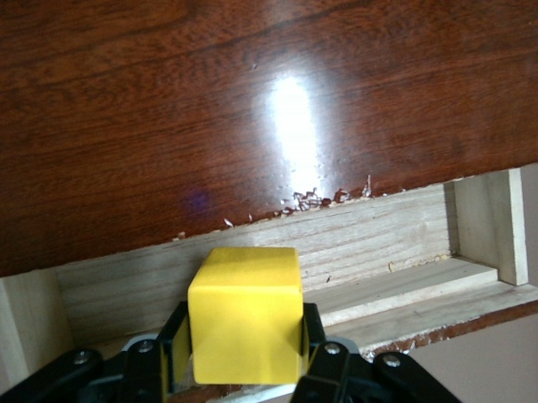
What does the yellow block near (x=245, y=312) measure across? roughly 0.049 m
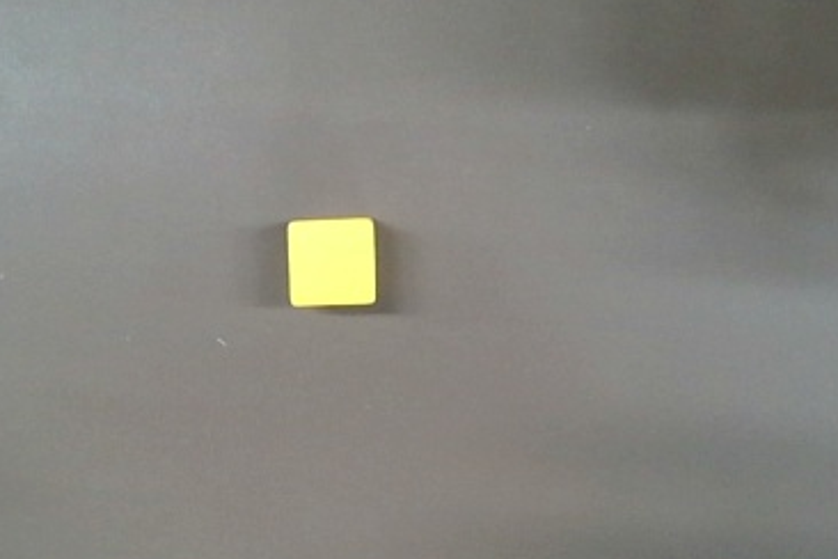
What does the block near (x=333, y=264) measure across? roughly 0.051 m
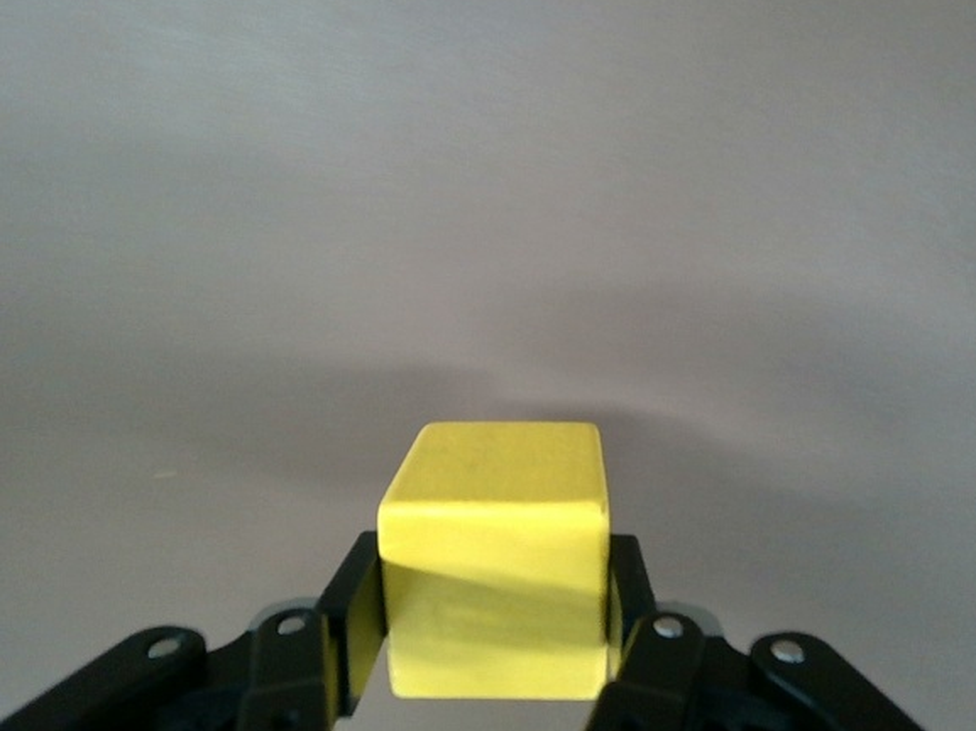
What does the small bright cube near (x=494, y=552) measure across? roughly 0.048 m
